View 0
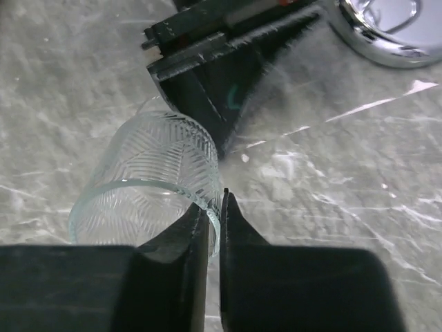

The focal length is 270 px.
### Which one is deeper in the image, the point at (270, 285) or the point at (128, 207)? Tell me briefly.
The point at (128, 207) is further.

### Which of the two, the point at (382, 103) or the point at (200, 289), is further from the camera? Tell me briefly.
The more distant is the point at (382, 103).

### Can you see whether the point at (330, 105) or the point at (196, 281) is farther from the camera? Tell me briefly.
Farther: the point at (330, 105)

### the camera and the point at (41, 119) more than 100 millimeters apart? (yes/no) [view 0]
yes

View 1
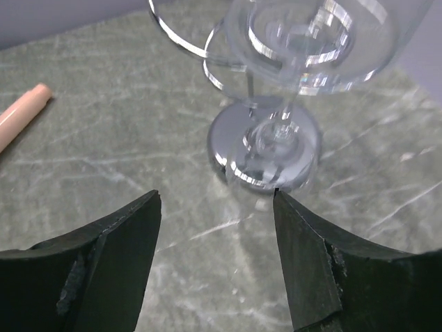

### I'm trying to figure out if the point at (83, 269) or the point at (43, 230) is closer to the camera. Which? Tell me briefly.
Pretty sure it's the point at (83, 269).

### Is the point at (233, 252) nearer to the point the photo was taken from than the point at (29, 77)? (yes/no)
yes

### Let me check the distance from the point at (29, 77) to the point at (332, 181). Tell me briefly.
Roughly 544 millimeters in a straight line.

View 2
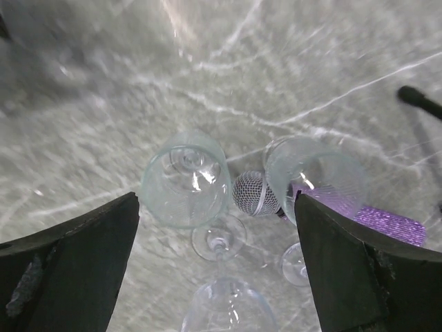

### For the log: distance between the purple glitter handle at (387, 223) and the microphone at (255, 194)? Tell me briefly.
Close to 166 millimeters.

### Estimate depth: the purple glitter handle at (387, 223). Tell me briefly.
I'd estimate 315 millimeters.

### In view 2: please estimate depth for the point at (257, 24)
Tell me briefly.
It's roughly 279 millimeters from the lens.

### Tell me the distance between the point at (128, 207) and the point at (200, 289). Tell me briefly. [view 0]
That's roughly 77 millimeters.

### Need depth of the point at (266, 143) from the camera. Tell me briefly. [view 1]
Looks like 340 millimeters.

